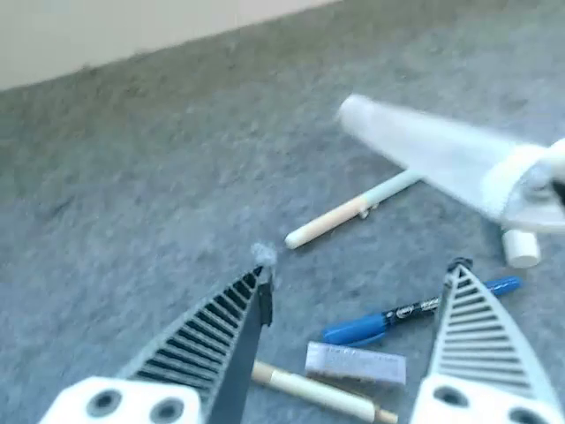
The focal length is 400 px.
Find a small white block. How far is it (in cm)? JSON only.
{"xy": [355, 362], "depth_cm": 24.2}
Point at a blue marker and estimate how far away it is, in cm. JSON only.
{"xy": [388, 319], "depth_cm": 26.3}
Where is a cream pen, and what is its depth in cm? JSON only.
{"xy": [318, 392], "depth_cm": 23.9}
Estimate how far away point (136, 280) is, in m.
0.297
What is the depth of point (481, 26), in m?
0.453
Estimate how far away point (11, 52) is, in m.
0.416
